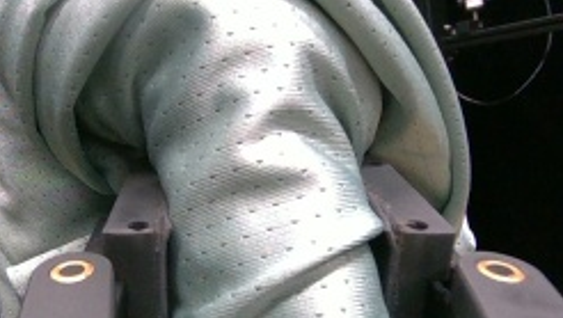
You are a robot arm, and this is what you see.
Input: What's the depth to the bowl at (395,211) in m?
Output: no bowl visible
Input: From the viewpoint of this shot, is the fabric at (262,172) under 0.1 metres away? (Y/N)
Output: Y
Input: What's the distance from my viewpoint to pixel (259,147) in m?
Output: 0.080 metres
